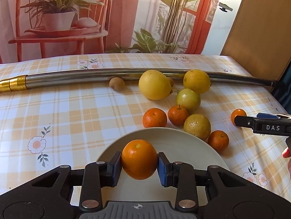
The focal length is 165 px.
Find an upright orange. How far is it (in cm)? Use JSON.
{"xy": [139, 158], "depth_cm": 12.8}
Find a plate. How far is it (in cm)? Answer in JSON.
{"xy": [174, 141], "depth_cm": 24.2}
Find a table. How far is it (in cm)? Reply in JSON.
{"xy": [20, 121], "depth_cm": 23.1}
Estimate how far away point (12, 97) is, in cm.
26.2
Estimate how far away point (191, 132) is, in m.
0.243
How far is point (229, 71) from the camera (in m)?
0.499
